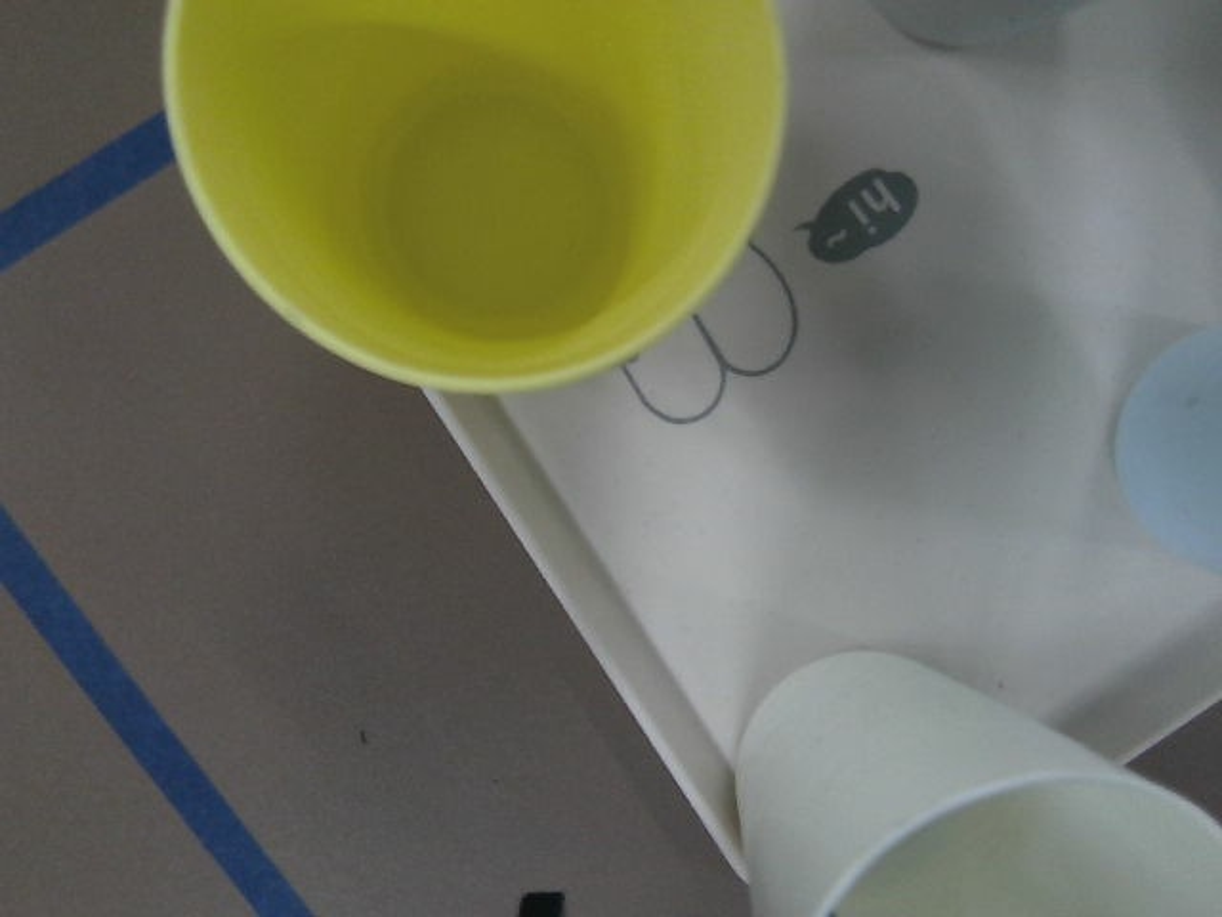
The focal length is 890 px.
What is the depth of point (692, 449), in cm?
20.3
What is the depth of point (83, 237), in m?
0.19
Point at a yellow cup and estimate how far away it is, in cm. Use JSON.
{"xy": [482, 195], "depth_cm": 19.0}
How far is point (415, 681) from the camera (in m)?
0.20
